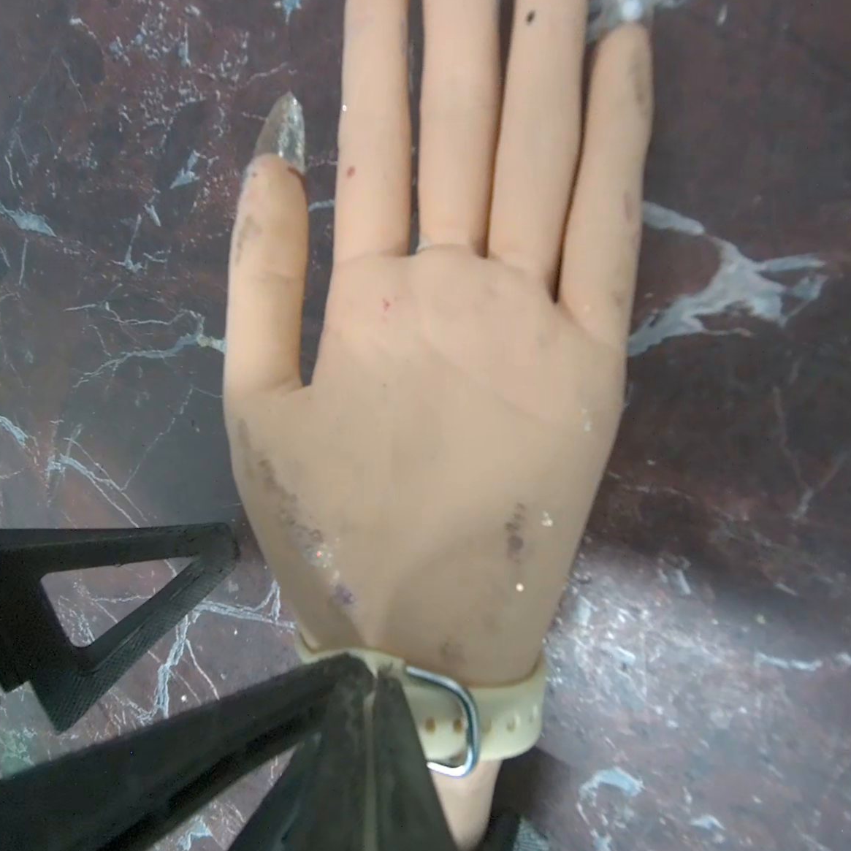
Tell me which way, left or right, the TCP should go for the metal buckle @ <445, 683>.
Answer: Right.
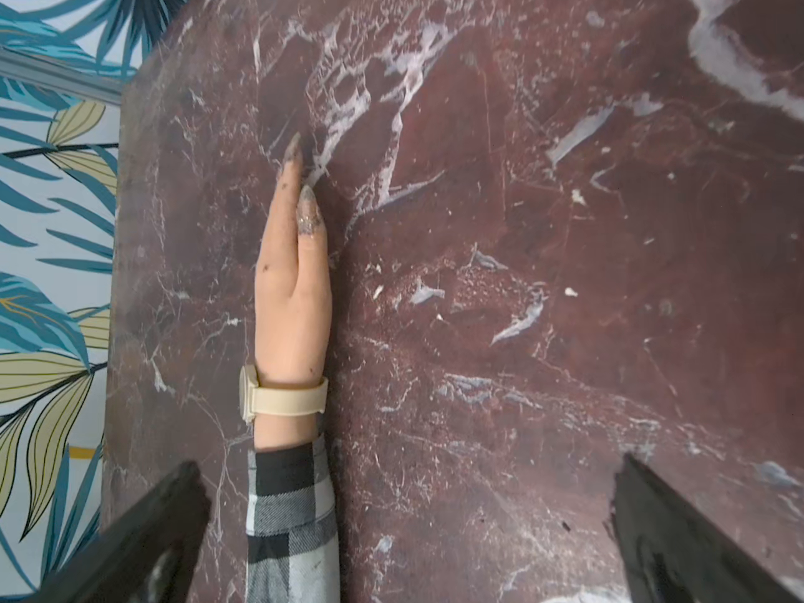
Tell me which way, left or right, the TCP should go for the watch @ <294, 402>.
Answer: Left.
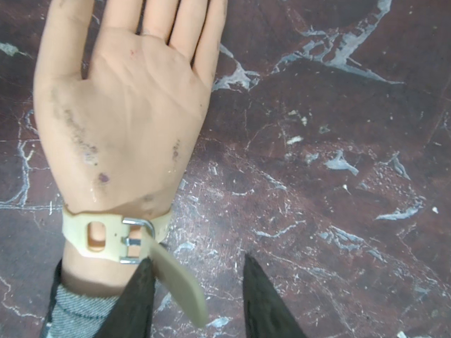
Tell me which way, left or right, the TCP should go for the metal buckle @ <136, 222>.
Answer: Left.
